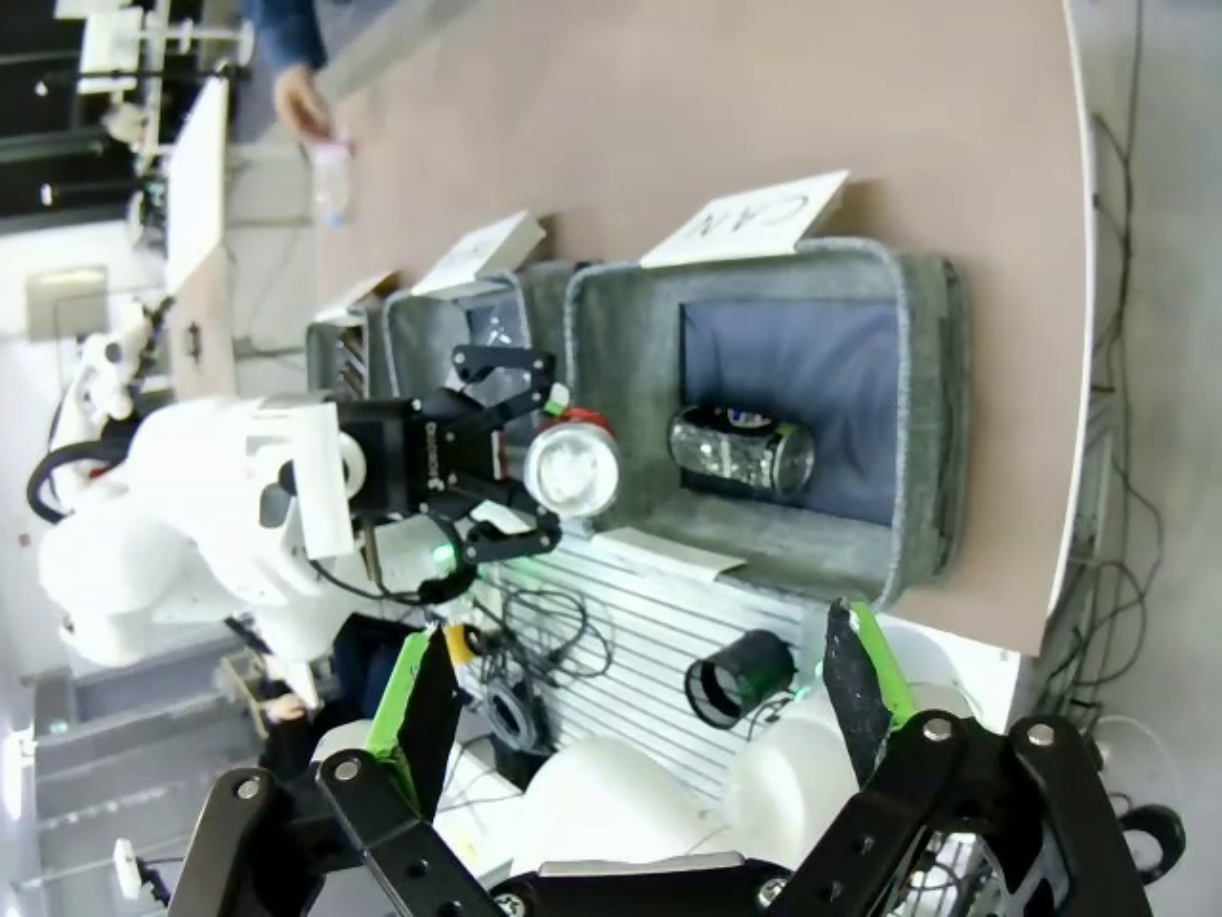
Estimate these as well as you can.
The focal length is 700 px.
The physical width of the silver can near (741, 447) comes out to 55 mm.
The estimate for the length of the silver can near (741, 447) is 119 mm.
The distance between the camera and the red can near (569, 469) comes out to 395 mm.
The CAN basket near (928, 421) is at a depth of 367 mm.
